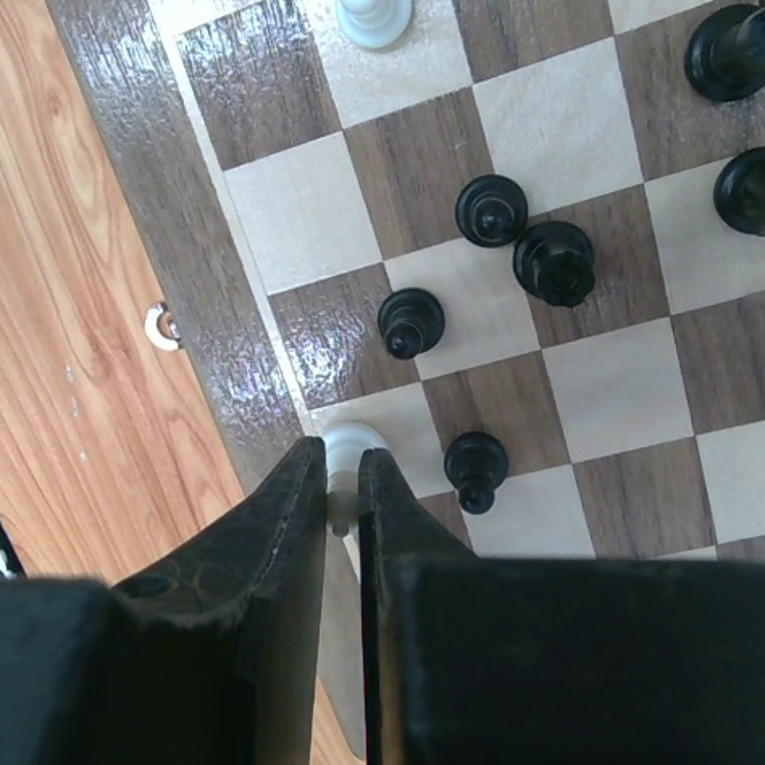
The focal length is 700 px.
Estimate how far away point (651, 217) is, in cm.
15.1
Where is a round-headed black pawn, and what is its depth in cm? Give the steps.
Pixel: (489, 209)
Edges: (455, 210), (526, 210)
Span in pixels = 526 - 455 = 71 px
Physical span ≈ 1.5 cm
Depth = focal length × physical span / span in pixels = 700 × 1.5 / 71 = 14.8 cm
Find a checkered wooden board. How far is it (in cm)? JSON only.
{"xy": [707, 425], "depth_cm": 16.4}
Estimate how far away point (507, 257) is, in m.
0.158
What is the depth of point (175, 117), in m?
0.158
